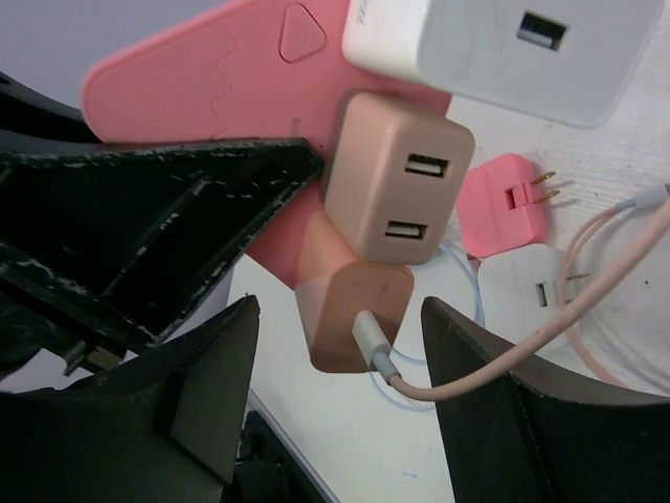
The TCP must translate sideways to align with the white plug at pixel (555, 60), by 4cm right.
